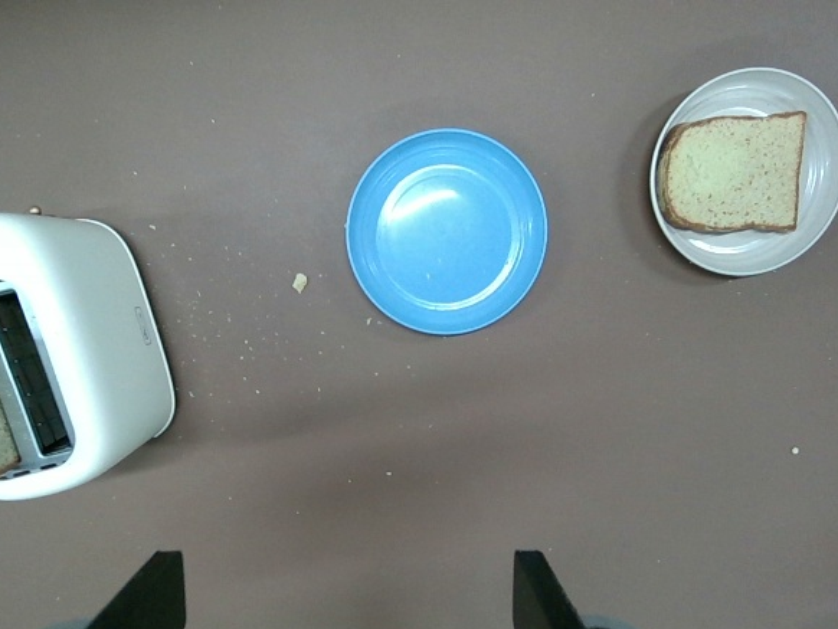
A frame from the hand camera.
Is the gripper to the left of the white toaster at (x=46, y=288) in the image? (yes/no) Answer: no
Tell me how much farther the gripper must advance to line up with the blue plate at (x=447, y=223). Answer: Something like 41.2 centimetres.
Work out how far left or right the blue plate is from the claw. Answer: Best guess: 7.1 centimetres to the right.
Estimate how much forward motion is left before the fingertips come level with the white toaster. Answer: Around 25.7 centimetres to go.
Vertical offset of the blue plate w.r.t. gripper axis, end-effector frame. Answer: That's 15.5 centimetres up, gripper frame.
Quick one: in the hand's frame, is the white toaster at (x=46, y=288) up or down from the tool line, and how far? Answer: It's 8.7 centimetres up in the gripper's frame.
